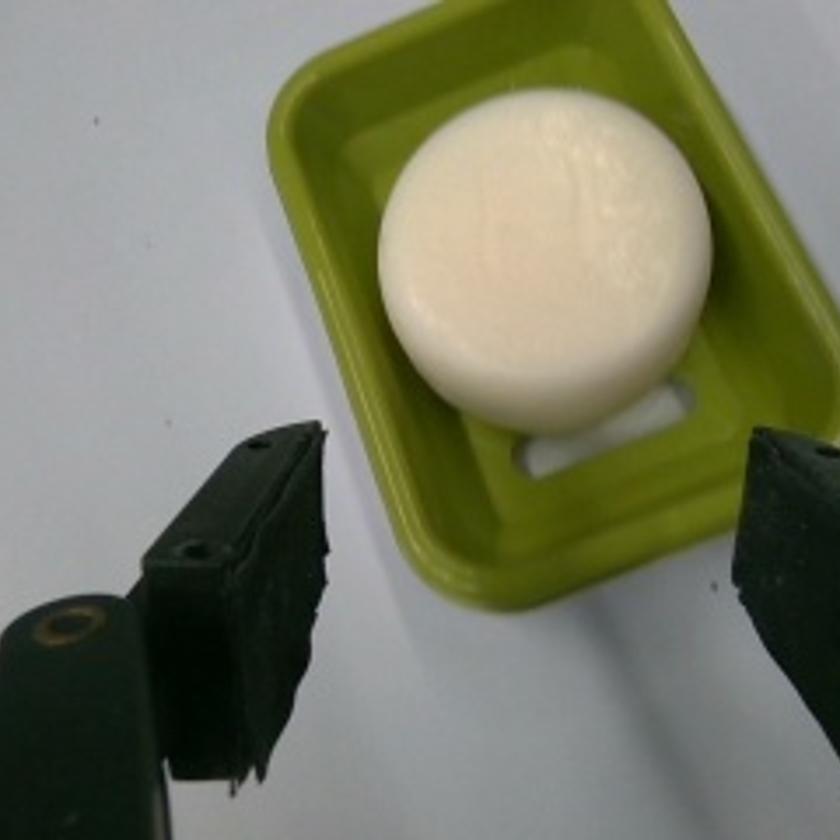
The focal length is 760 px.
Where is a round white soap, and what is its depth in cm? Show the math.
Position in the image: (544, 257)
Edges: (544, 92), (544, 432)
Apparent size = 432 - 92 = 340 px
True size: about 6.6 cm
Distance from the camera = focal length * true size / apparent size = 760 * 6.6 / 340 = 14.8 cm
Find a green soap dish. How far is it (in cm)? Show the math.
Position in the image: (512, 537)
Edges: (342, 361), (768, 193)
Apparent size = sqrt((768 - 342)^2 + (361 - 193)^2) = 458 px
True size: about 9.0 cm
Distance from the camera = focal length * true size / apparent size = 760 * 9.0 / 458 = 14.9 cm
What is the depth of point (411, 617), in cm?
17.6
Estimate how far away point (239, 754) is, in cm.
7.1
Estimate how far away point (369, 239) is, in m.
0.181
